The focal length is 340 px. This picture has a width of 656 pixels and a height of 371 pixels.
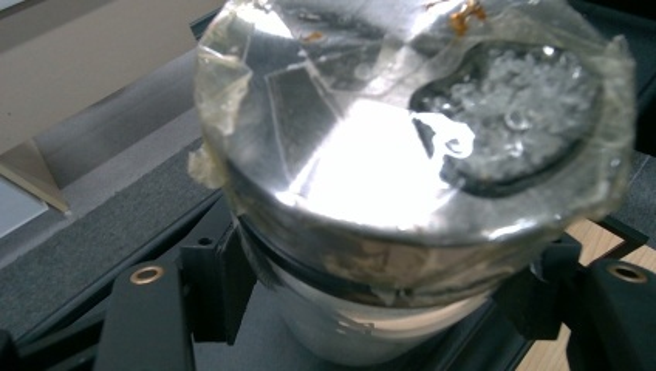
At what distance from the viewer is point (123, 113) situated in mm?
1599

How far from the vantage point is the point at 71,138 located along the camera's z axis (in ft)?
5.025

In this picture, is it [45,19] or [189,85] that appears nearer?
[45,19]

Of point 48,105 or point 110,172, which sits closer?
point 48,105

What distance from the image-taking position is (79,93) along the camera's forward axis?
1036 millimetres

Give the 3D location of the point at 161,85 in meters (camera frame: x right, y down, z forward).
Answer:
(-0.840, -0.505, 1.686)

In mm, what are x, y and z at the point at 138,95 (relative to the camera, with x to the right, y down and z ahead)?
(-947, -453, 1665)

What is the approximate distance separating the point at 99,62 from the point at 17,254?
802 mm

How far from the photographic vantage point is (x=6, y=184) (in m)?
1.165

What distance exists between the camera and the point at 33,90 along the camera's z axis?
3.118 ft

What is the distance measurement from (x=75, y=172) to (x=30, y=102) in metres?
0.535

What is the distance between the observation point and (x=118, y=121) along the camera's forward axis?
157.4 centimetres

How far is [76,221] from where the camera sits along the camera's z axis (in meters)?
1.240

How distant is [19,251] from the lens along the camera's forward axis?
1.237m

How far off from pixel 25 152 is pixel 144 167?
1.552ft

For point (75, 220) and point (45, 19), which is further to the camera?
point (75, 220)

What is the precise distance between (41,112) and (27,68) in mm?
139
